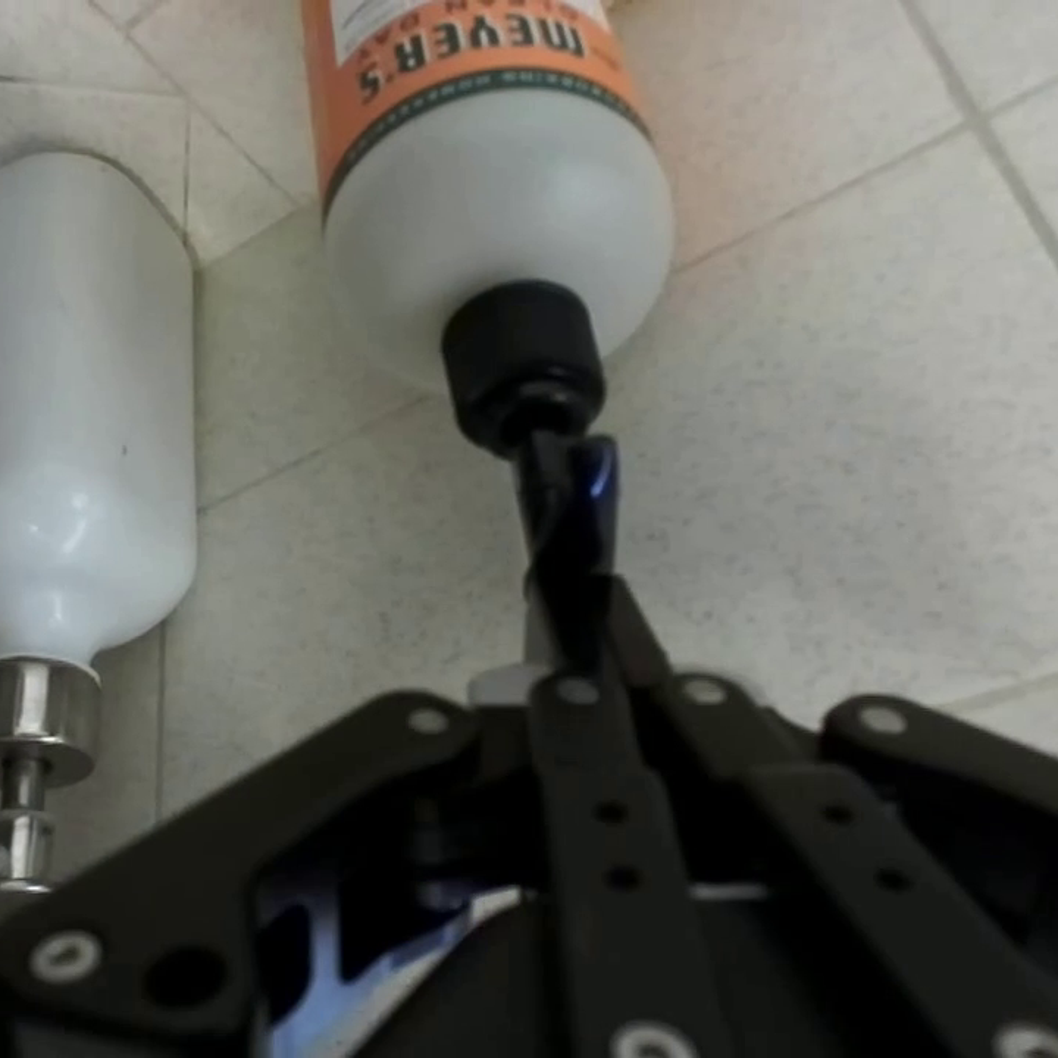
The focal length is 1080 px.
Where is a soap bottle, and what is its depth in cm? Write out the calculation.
Location: (494, 185)
Edges: (322, 200), (659, 165)
Size in the image = √((659 - 322)² + (200 - 165)²) = 339 px
Actual size ≈ 6.1 cm
Depth = focal length × actual size / size in the image = 1080 × 6.1 / 339 = 19.4 cm
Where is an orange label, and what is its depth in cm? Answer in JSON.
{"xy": [403, 53], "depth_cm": 19.9}
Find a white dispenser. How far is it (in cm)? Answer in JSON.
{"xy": [37, 509], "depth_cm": 24.3}
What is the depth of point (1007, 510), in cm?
17.8
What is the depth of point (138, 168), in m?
0.31
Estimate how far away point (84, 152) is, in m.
0.31
